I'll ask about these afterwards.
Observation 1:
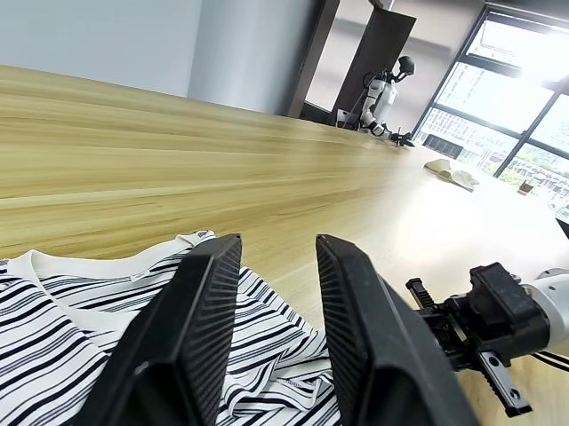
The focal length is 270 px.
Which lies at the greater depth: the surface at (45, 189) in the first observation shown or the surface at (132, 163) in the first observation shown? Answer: From the camera's viewpoint, the farther of the surface at (45, 189) in the first observation shown and the surface at (132, 163) in the first observation shown is the surface at (132, 163) in the first observation shown.
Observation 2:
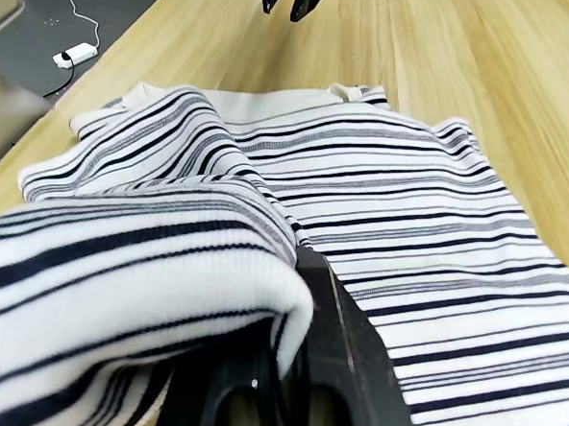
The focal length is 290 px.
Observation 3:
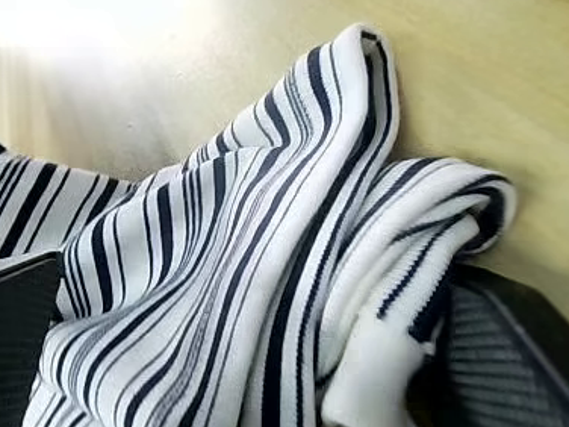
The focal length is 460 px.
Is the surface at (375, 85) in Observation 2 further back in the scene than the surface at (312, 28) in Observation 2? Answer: No
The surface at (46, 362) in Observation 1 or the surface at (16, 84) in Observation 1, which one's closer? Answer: The nearer to the camera, of the surface at (16, 84) in Observation 1 and the surface at (46, 362) in Observation 1, is the surface at (46, 362) in Observation 1.
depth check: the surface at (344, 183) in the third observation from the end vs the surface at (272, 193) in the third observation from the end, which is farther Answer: For the surface at (344, 183) in the third observation from the end versus the surface at (272, 193) in the third observation from the end, the deeper object is the surface at (344, 183) in the third observation from the end.
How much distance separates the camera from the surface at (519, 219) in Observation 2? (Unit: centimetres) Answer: Along the camera's viewing axis, the surface at (519, 219) in Observation 2 is 17.2 centimetres out.
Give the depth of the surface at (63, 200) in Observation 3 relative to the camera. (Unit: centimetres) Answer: From the lens, the surface at (63, 200) in Observation 3 is about 15.5 centimetres away.
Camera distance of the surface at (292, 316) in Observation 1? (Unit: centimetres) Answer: From the lens, the surface at (292, 316) in Observation 1 is about 25.6 centimetres away.
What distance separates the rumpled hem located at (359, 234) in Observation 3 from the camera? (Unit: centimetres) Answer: The camera is separated from the rumpled hem located at (359, 234) in Observation 3 by 8.8 centimetres.
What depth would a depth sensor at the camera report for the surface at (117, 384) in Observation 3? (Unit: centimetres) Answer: The camera sees the surface at (117, 384) in Observation 3 at a depth of 10.3 centimetres.
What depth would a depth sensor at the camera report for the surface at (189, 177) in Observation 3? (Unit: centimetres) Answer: Seen from the camera, the surface at (189, 177) in Observation 3 lies at a depth of 13.1 centimetres.
